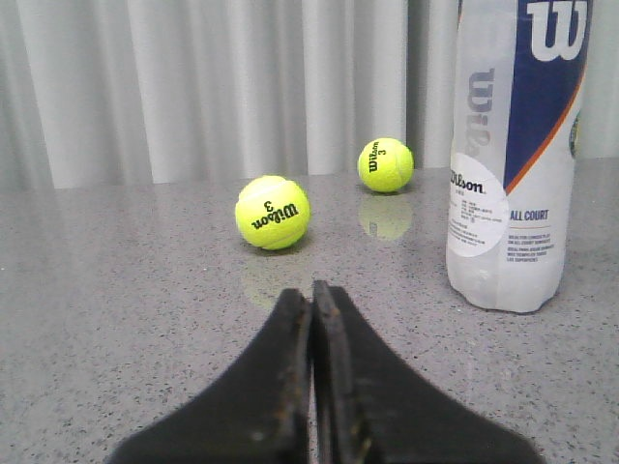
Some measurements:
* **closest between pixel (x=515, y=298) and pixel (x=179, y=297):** Pixel (x=515, y=298)
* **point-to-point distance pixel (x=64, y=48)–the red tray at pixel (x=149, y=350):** Not in this picture
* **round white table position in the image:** No round white table in view
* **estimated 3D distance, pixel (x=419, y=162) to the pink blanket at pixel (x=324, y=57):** Not found
